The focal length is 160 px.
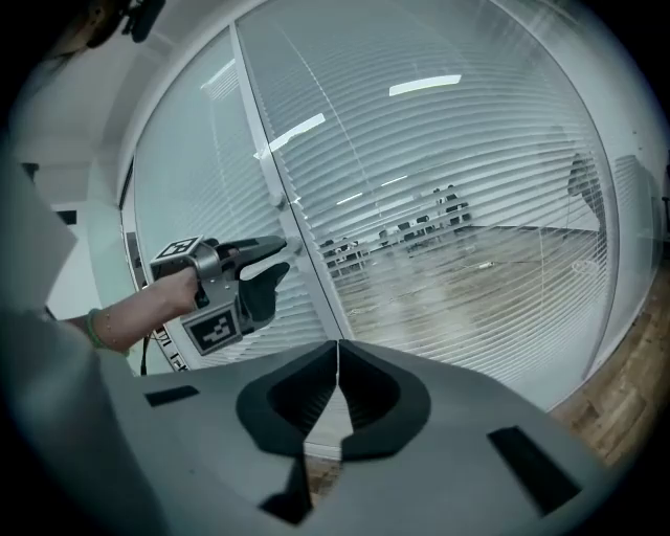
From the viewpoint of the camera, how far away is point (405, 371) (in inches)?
2.44

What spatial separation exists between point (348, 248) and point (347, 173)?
0.484 feet

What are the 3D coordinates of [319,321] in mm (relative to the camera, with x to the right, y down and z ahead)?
(-37, 127, 349)

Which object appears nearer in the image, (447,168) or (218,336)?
(218,336)

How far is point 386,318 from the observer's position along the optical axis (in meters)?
0.31

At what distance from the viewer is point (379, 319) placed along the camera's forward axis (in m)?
0.31

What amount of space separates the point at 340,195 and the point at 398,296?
228mm

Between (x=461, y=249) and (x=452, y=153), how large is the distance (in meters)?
0.18

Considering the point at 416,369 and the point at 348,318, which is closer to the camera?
the point at 416,369

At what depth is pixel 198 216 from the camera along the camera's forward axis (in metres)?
0.41

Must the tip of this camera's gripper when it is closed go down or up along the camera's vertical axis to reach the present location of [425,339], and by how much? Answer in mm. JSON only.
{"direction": "down", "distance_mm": 102}

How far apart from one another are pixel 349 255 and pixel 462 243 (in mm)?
218

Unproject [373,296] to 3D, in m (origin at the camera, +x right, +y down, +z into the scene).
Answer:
(0.075, 0.061, 0.309)

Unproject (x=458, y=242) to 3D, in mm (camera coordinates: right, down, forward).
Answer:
(226, -45, 249)

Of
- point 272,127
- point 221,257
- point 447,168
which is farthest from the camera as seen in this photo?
point 272,127

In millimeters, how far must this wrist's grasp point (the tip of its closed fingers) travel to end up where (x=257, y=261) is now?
165

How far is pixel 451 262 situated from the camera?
259 mm

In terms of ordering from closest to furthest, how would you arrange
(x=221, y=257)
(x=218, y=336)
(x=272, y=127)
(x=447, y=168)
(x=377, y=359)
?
(x=377, y=359)
(x=218, y=336)
(x=221, y=257)
(x=447, y=168)
(x=272, y=127)

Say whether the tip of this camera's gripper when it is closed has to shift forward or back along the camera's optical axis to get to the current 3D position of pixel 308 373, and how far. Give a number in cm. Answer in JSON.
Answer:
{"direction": "back", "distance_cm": 3.4}

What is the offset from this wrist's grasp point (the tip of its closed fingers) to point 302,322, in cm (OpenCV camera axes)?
(-7.5, 8.4, 25.9)

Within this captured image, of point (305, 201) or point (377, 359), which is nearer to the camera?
point (377, 359)

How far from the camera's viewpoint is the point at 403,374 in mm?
60

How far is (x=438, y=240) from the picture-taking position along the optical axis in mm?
260

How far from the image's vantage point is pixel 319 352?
0.09 m

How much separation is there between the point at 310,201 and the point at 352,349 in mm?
289

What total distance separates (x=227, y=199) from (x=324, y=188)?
0.28m

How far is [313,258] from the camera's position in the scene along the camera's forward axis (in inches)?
12.45
